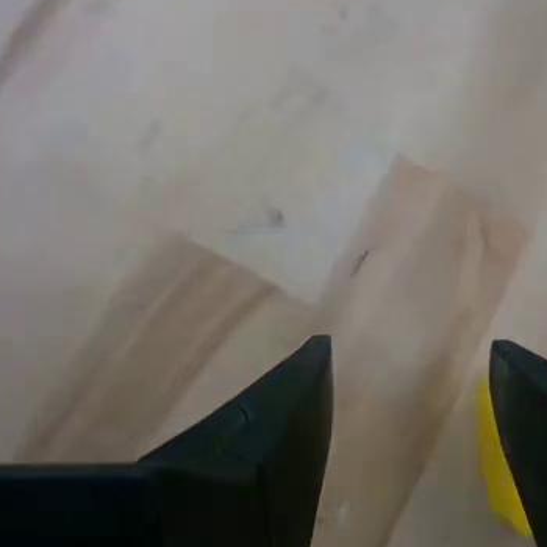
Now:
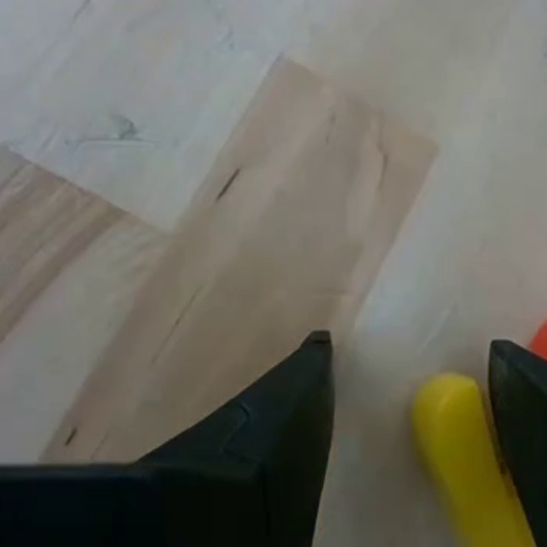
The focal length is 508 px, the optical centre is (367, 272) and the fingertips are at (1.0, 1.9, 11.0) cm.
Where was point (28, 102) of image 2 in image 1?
[199, 196]
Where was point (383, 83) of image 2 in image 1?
[483, 176]
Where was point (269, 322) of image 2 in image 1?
[396, 376]
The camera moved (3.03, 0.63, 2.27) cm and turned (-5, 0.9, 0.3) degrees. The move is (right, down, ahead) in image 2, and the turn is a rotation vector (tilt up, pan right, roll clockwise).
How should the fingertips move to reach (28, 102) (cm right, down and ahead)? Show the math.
Match in image 1: (199, 196)
Lens distortion: small
With the camera's turn undone = (199, 196) rotated by (5, -0.9, -0.3) degrees = (187, 150)
Shift in x = 187 - 28 = 159 px
Pixels from centre = 187 - 367 = -180 px
Depth = (focal length · move right - pixels from centre · move ahead) / shift = (508 · 3.03 - (-180) · 2.27) / 159 = (1539.24 - (-408.6)) / 159 = 1947.84 / 159 = 12.3 cm
Right of the camera = (x - centre x) · depth / focal length = (28 - 367) · 12.3 / 508 = -8.2 cm
Down from the camera = (y - centre y) · depth / focal length = (102 - 272) · 12.3 / 508 = -4.1 cm
From the fingertips = (right, down, depth) - fingertips = (-8.2, -4.1, 12.3) - (1.0, 1.9, 11.0) = (-9.2, -6.0, 1.3) cm
Between the fingers? no
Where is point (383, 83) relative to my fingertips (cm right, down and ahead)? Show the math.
Match in image 1: (483, 176)
Lens distortion: small
With the camera's turn undone = (483, 176) rotated by (5, -0.9, -0.3) degrees = (476, 129)
Shift in x = 476 - 383 = 93 px
Pixels from centre = 476 - 367 = 109 px
Depth = (focal length · move right - pixels from centre · move ahead) / shift = (508 · 3.03 - 109 · 2.27) / 93 = (1539.24 - 247.43) / 93 = 1291.81 / 93 = 13.9 cm
Right of the camera = (x - centre x) · depth / focal length = (383 - 367) · 13.9 / 508 = 0.4 cm
Down from the camera = (y - centre y) · depth / focal length = (83 - 272) · 13.9 / 508 = -5.2 cm
From the fingertips = (right, down, depth) - fingertips = (0.4, -5.2, 13.9) - (1.0, 1.9, 11.0) = (-0.6, -7.1, 2.9) cm
Between the fingers? no
